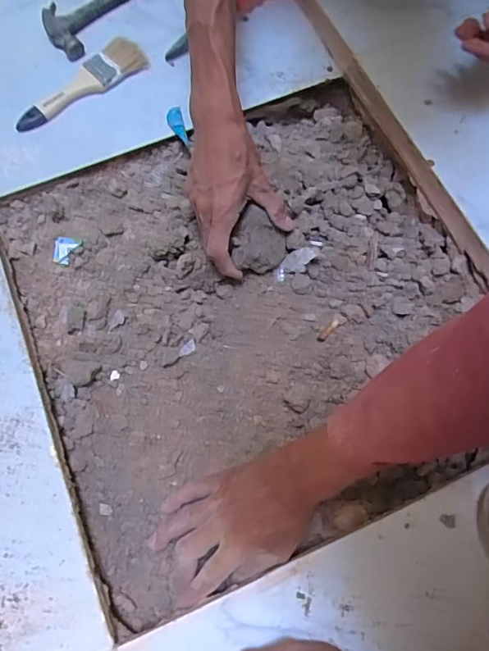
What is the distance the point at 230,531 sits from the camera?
1.428 feet

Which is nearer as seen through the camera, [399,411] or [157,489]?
[399,411]

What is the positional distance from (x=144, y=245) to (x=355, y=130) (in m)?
0.324

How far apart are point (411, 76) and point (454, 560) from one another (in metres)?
0.543

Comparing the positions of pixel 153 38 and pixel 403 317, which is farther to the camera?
pixel 153 38

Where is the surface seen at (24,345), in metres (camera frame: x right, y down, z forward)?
(-0.239, 0.022, 0.518)

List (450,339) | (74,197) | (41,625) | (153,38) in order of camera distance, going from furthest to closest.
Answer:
(153,38) → (74,197) → (41,625) → (450,339)

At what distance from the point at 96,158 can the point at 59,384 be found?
11.40 inches

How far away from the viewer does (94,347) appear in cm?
55.2

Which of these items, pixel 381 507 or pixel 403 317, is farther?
pixel 403 317

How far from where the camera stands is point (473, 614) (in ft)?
1.393

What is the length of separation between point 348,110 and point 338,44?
0.270 feet

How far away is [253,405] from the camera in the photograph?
0.527 meters

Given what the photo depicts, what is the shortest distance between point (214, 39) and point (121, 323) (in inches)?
12.44

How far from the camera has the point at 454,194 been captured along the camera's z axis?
1.769ft

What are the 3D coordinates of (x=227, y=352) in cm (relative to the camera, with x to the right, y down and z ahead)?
(-1.9, 3.1, 54.8)

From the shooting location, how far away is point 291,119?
679 mm

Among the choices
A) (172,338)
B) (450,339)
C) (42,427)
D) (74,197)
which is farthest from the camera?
(74,197)

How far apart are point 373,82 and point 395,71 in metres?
0.029

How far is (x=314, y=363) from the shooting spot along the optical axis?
53.7cm

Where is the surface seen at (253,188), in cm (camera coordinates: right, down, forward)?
(0.9, -15.1, 52.5)

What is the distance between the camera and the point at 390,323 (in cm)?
55.5

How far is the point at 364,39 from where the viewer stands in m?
0.607
